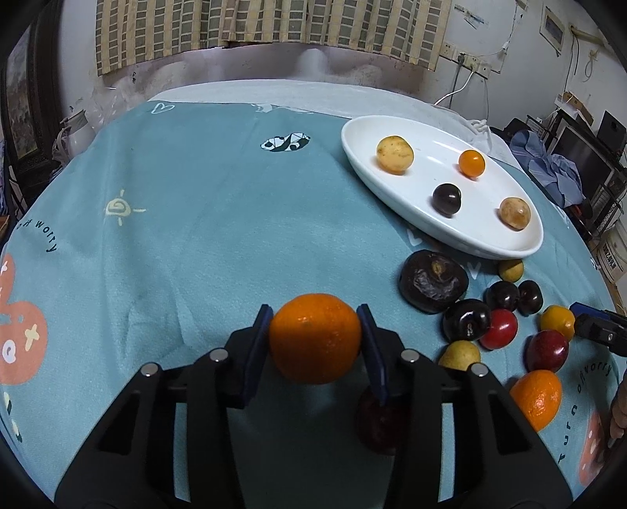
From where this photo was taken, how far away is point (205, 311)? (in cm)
12.4
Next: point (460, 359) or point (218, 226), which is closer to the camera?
point (460, 359)
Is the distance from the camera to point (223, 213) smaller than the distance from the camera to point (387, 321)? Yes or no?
No
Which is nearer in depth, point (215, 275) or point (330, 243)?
point (215, 275)
